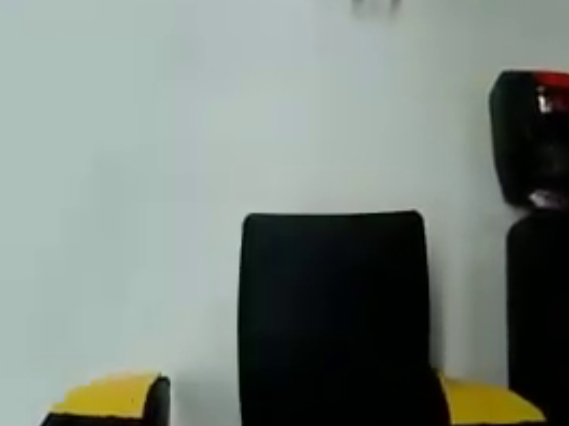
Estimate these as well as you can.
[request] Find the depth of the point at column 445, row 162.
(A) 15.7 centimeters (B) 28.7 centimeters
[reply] A
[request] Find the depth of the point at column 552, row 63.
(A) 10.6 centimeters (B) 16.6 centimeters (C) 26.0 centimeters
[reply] B
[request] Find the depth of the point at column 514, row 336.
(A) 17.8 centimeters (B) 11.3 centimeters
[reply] B
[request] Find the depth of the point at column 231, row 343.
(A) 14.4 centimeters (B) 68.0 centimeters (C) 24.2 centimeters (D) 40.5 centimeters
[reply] A
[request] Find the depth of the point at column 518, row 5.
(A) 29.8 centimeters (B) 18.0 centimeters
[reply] B
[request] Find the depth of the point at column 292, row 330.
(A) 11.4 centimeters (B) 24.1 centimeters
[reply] A
